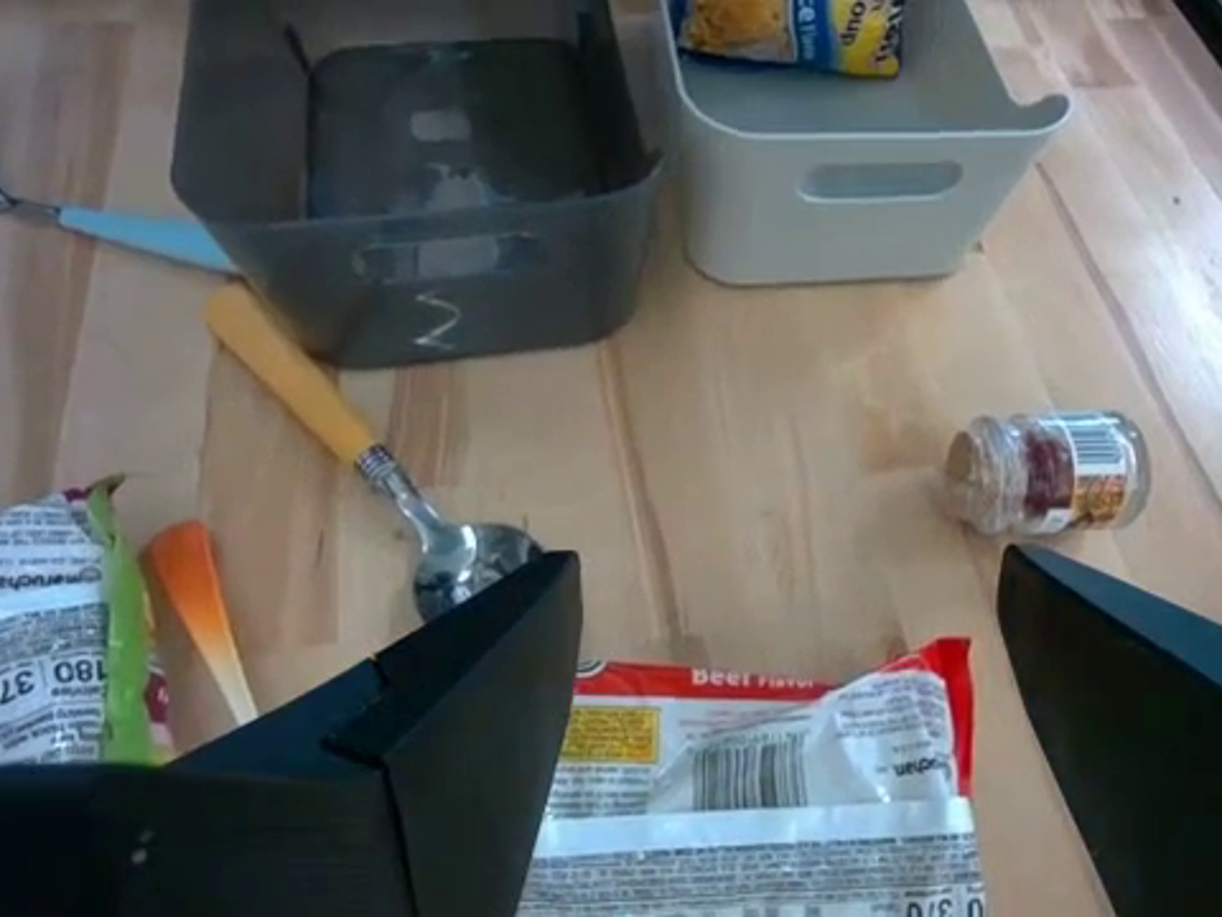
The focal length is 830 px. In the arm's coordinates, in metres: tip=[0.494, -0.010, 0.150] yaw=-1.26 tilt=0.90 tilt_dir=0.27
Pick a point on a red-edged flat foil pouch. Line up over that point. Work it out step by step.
Red-edged flat foil pouch: pixel (762, 750)
Spot straight below the gripper: (744, 770)
Gap right in the picture ≈ 0.005 m
Gap up in the picture ≈ 0.006 m
Picture right, in the arm's axes = (cos(yaw), sin(yaw)) = (cos(-1.26), sin(-1.26)) = (0.306, -0.952)
Picture up, in the arm's axes = (-sin(yaw), cos(yaw)) = (0.952, 0.306)
Move = gap right × picture right + gap up × picture up = 0.005 × (0.306, -0.952) + 0.006 × (0.952, 0.306) = (0.007, -0.003) m
Goal = tip + move = (0.494, -0.010) + (0.007, -0.003) = (0.501, -0.013) m
Length of the move = √(0.007² + (-0.003)²) = 0.008 m
Lined up before the move (within 0.02 m)? 0.008 < 0.02, so yes
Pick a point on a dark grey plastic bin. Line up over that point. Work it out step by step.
Dark grey plastic bin: pixel (418, 177)
Spot straight below the gripper: (744, 770)
Gap right in the picture ≈ -0.134 m
Gap up in the picture ≈ 0.235 m
Picture right, in the arm's axes = (cos(yaw), sin(yaw)) = (cos(-1.26), sin(-1.26)) = (0.306, -0.952)
Picture up, in the arm's axes = (-sin(yaw), cos(yaw)) = (0.952, 0.306)
Move = gap right × picture right + gap up × picture up = -0.134 × (0.306, -0.952) + 0.235 × (0.952, 0.306) = (0.183, 0.199) m
Goal = tip + move = (0.494, -0.010) + (0.183, 0.199) = (0.677, 0.189) m
Length of the move = √(0.183² + 0.199²) = 0.270 m
Lined up before the move (within 0.02 m)? 0.270 ≥ 0.02, so no
